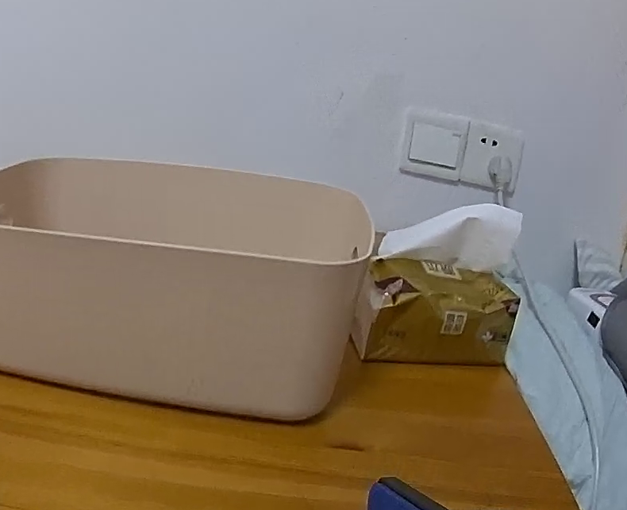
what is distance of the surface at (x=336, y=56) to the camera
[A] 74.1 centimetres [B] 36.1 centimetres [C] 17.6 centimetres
A
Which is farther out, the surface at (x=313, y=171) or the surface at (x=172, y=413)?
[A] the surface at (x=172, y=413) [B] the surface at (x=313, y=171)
B
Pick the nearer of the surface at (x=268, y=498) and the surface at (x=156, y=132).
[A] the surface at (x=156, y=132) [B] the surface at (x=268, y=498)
B
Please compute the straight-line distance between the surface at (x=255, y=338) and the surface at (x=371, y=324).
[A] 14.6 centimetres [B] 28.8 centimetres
A
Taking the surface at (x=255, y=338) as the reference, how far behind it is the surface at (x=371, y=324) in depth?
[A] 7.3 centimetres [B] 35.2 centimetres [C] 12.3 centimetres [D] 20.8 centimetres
C
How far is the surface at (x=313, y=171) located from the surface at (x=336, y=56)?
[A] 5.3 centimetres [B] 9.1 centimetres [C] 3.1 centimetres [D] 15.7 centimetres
D
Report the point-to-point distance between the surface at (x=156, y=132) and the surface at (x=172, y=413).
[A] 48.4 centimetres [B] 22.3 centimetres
A
